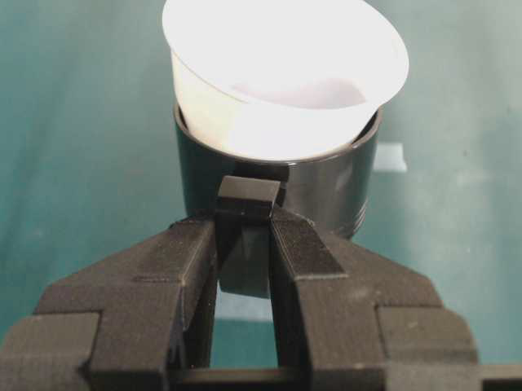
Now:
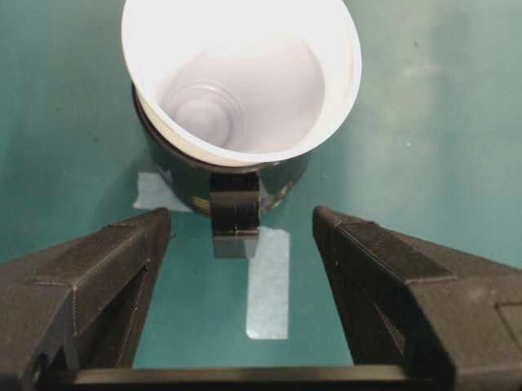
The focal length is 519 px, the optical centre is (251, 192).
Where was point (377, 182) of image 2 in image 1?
[437, 286]
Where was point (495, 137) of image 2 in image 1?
out of view
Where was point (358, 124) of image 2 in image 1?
[415, 230]
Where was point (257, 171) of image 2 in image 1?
moved
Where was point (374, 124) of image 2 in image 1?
[431, 230]
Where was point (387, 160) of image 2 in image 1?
[446, 265]
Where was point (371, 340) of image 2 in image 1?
on the gripper
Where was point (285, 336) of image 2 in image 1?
out of view
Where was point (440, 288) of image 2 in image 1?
on the gripper
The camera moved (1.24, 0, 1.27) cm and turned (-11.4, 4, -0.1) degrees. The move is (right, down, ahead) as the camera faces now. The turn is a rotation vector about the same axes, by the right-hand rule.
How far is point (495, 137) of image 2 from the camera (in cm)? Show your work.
In image 1: out of view, so can't triangulate
Estimated depth: about 26.2 cm
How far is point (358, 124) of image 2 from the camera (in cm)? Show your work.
In image 1: (415, 230)
Lens distortion: small
Corrected for the turn = (415, 230) rotated by (11.4, -4, 0.1) degrees = (377, 127)
Parallax in x = 377 - 358 = 19 px
Pixels from centre = 377 - 251 = 126 px
Depth = (focal length * move right - pixels from centre * move ahead) / parallax = (519 * 1.24 - 126 * 1.27) / 19 = (643.56 - 160.02) / 19 = 483.54 / 19 = 25.4 cm
